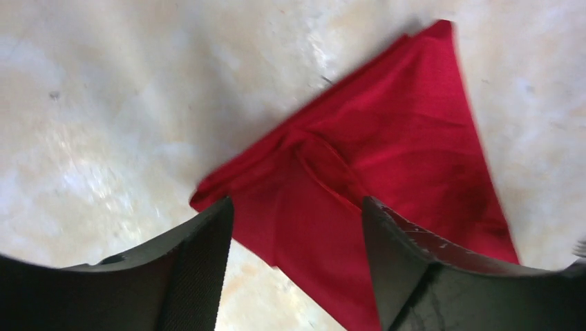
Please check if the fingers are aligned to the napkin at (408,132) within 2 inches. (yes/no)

no

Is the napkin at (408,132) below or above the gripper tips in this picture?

above

